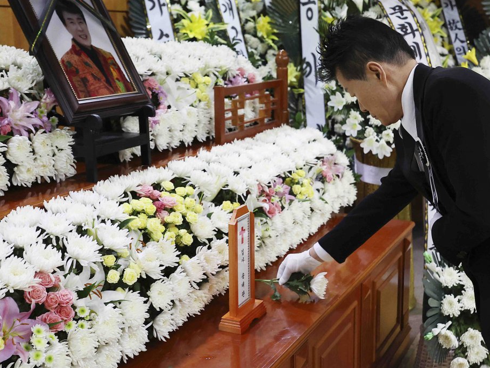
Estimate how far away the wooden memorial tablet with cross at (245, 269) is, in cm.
159.9
